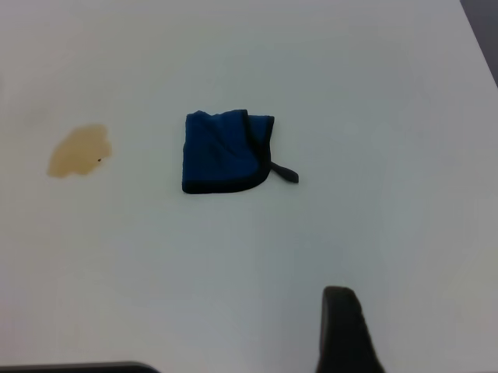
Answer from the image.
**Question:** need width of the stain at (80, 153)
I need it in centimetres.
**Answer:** 8.7

